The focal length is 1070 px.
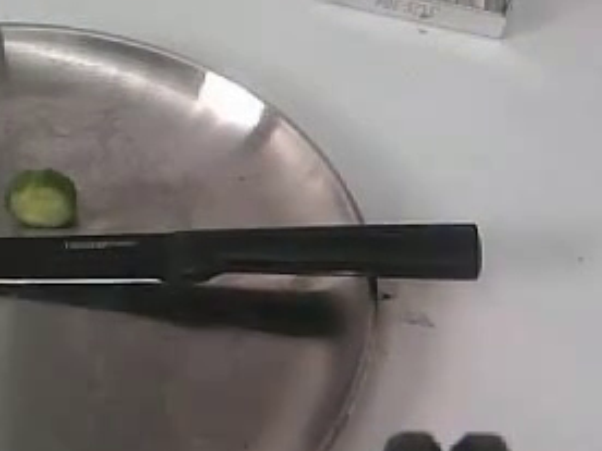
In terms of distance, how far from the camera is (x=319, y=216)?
17.30 inches

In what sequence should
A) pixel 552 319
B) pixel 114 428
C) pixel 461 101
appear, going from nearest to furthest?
1. pixel 114 428
2. pixel 552 319
3. pixel 461 101

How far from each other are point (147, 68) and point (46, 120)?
0.159 feet

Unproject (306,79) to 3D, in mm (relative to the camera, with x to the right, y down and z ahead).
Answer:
(3, -68, 501)

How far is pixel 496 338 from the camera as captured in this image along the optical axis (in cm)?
41.5

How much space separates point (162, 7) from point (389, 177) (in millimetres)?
143

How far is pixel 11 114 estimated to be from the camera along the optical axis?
45.8cm

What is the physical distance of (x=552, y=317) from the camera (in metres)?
0.43

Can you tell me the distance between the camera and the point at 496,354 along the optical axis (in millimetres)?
410

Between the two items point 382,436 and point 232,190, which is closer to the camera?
point 382,436

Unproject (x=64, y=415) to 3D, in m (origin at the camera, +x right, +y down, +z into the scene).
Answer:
(-0.078, 0.063, 0.372)

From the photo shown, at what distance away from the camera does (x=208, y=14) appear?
1.713 ft

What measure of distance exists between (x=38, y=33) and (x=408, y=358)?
212 millimetres

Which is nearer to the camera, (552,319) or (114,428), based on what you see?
(114,428)

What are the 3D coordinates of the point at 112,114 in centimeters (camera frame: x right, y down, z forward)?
(-7.8, -4.7, 46.4)

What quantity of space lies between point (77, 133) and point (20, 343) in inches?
4.08

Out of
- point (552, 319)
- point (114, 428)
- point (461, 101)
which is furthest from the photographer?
point (461, 101)

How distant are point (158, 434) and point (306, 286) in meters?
0.08

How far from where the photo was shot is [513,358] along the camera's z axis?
410mm

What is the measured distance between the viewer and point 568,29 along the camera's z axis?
1.827 ft

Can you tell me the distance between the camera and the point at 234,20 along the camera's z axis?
0.52m

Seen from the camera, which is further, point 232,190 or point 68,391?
point 232,190

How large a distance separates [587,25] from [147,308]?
297 millimetres
